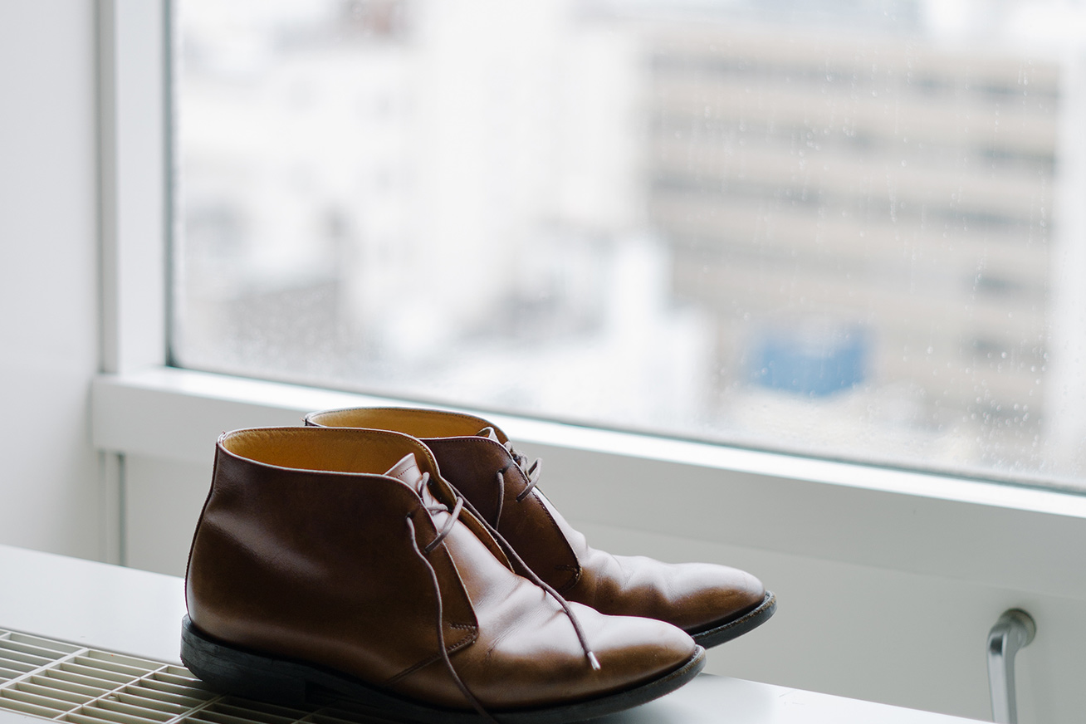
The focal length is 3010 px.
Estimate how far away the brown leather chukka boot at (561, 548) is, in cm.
175.2
